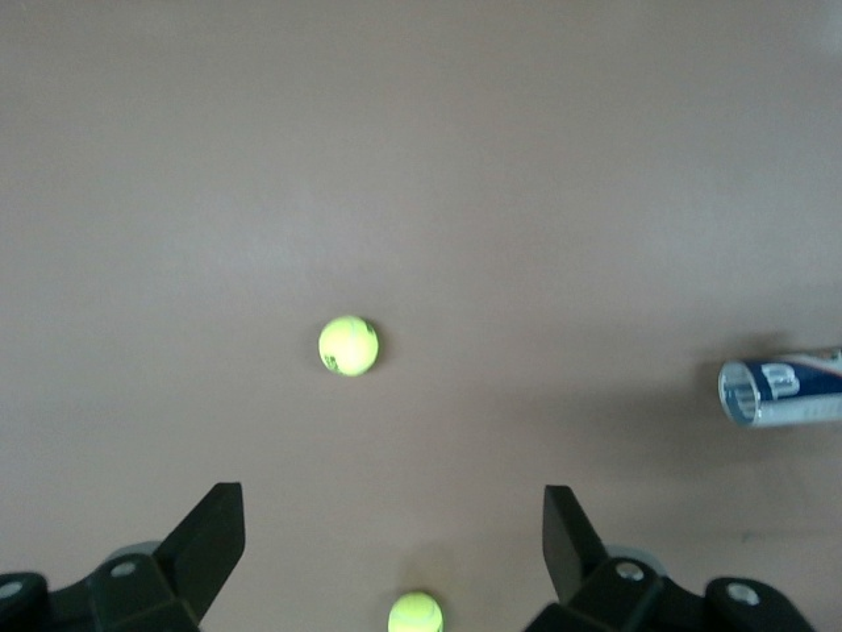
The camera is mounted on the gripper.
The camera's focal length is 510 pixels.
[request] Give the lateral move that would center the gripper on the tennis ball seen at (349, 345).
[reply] 0.076 m to the left.
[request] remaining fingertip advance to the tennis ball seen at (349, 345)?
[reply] Roughly 0.416 m.
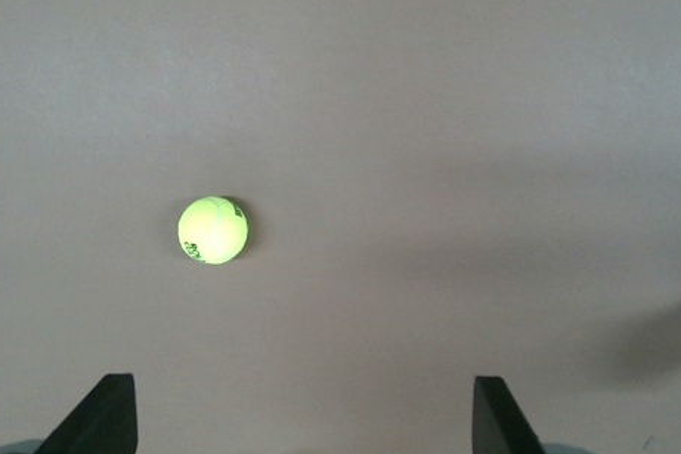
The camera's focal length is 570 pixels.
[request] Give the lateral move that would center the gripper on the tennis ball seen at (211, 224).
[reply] 0.115 m to the left.
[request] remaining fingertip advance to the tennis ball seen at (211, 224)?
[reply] Roughly 0.396 m.
